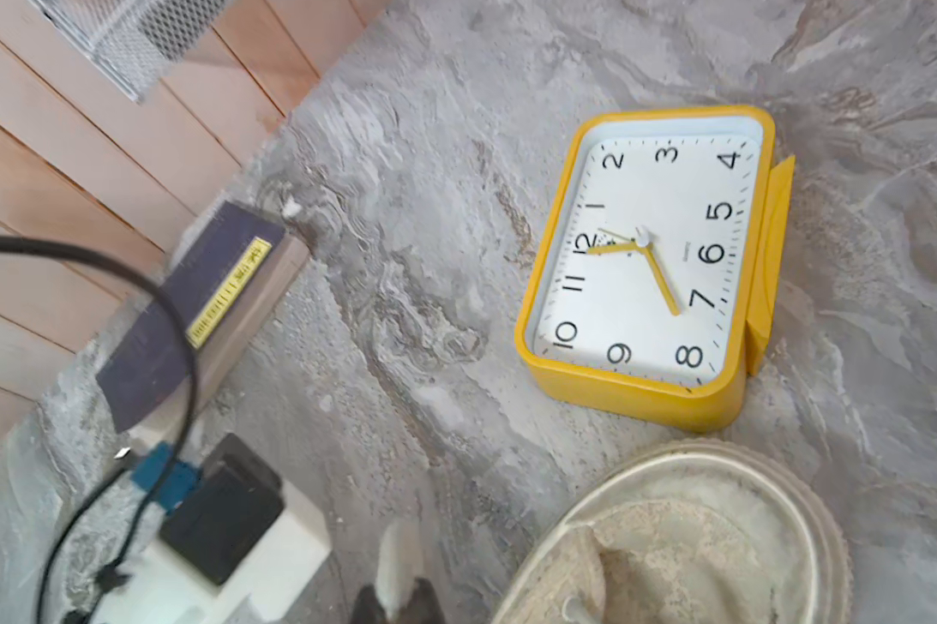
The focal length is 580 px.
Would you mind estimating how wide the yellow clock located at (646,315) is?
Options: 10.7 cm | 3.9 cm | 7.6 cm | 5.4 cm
10.7 cm
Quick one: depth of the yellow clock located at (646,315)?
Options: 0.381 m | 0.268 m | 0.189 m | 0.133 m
0.268 m
